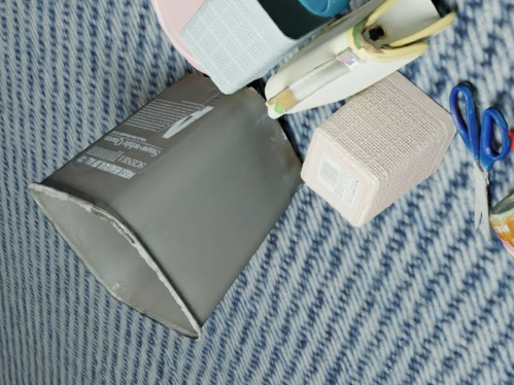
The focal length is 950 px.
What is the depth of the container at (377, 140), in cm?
86.9
